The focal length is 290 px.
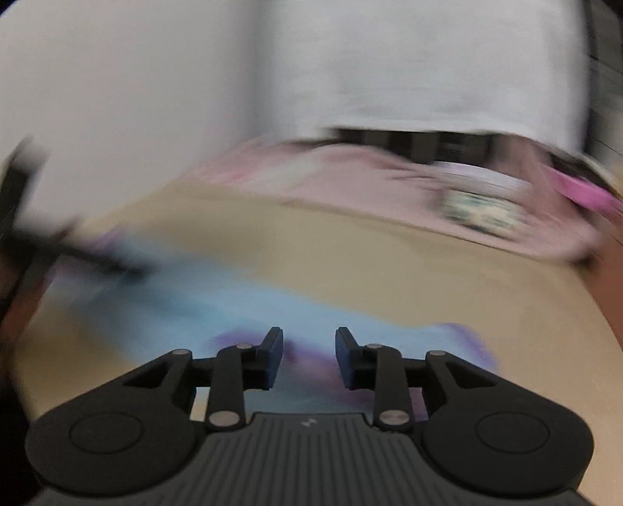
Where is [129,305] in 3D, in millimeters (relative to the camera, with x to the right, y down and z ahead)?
(-170, 38, 234)

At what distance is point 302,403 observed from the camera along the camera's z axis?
159mm

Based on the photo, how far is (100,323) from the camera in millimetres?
208

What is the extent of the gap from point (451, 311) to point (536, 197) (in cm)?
42.4

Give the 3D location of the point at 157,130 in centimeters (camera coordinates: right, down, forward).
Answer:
(-34.9, -30.4, 54.1)

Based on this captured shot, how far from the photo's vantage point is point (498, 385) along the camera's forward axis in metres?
0.060

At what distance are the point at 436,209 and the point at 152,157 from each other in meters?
0.607

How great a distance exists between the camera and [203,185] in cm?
56.3

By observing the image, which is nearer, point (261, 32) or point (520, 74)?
point (520, 74)

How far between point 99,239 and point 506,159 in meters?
0.801

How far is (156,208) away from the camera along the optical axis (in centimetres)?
44.5

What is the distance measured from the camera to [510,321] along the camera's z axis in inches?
9.80

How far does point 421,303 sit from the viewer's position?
0.889 ft

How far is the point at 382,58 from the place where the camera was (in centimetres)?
55.2

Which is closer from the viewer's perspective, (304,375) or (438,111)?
(304,375)

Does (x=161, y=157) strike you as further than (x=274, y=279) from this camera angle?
Yes

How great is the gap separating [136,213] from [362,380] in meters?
0.477

